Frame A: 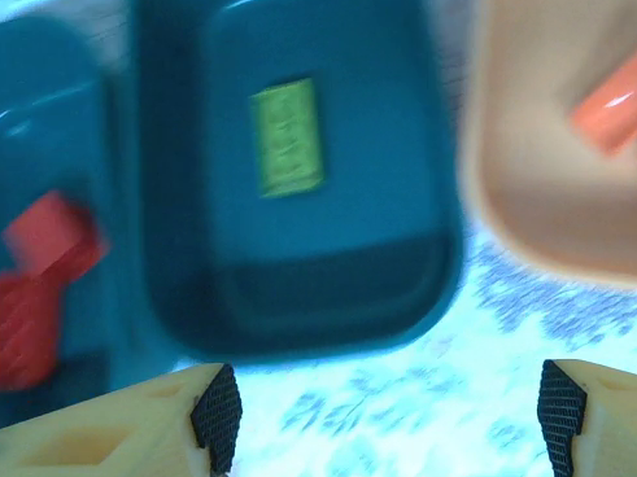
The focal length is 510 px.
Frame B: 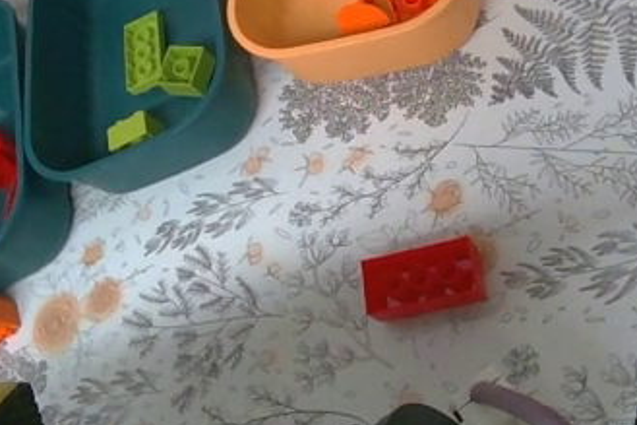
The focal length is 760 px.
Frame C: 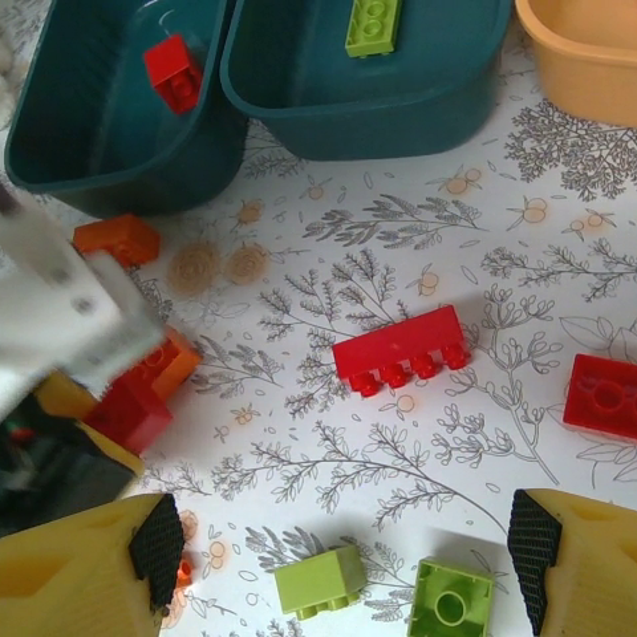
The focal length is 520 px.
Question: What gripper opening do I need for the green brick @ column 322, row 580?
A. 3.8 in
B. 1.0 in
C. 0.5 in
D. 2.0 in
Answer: B. 1.0 in

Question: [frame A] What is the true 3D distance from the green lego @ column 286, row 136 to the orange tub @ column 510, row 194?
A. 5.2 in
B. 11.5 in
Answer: A. 5.2 in

